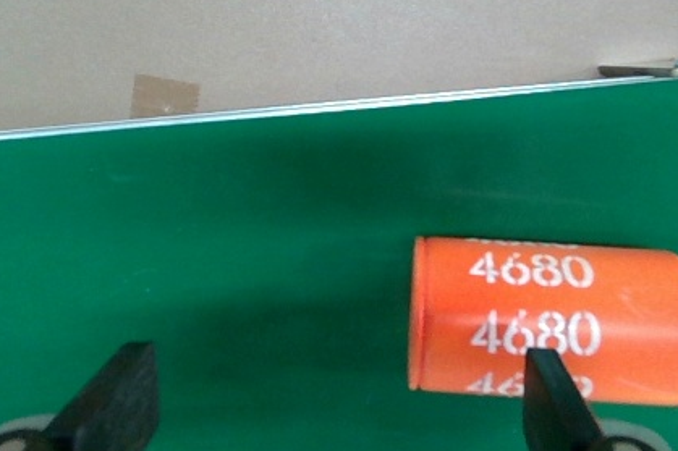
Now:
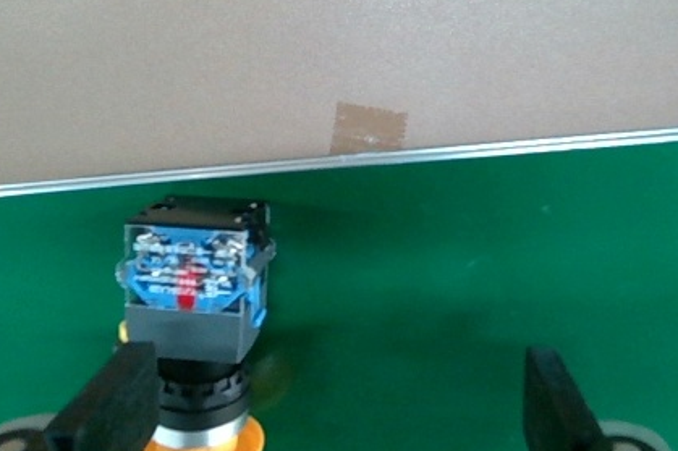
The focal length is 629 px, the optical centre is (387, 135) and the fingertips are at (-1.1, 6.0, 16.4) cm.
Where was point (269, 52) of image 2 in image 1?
[67, 27]
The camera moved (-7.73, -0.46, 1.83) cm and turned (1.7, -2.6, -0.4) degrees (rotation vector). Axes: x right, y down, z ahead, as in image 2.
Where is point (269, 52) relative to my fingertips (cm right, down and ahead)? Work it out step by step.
In image 1: (67, 27)
Lens distortion: small
With the camera's turn undone = (67, 27) rotated by (-1.7, 2.6, 0.4) degrees = (104, 46)
Shift in x = 104 - 269 = -165 px
Pixels from centre = 104 - 387 = -283 px
Depth = (focal length * move right - pixels from centre * move ahead) / shift = (629 * (-7.73) - (-283) * 1.83) / (-165) = (-4862.17 - (-517.89)) / (-165) = -4344.28 / (-165) = 26.3 cm
Right of the camera = (x - centre x) * depth / focal length = (269 - 387) * 26.3 / 629 = -4.9 cm
Down from the camera = (y - centre y) * depth / focal length = (52 - 135) * 26.3 / 629 = -3.5 cm
From the fingertips = (right, down, depth) - fingertips = (-4.9, -3.5, 26.3) - (-1.1, 6.0, 16.4) = (-3.8, -9.5, 9.9) cm
Is that point where the fingertips would close? no
